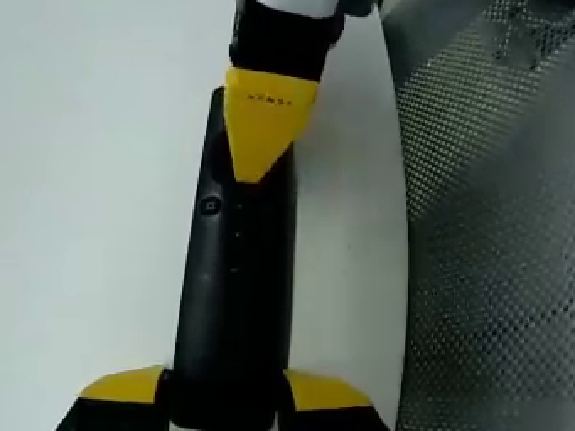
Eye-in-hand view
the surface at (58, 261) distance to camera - 13 centimetres
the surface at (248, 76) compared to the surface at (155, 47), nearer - the surface at (248, 76)
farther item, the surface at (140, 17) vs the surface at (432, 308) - the surface at (140, 17)
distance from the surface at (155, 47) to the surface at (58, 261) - 14 centimetres
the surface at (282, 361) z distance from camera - 13 centimetres
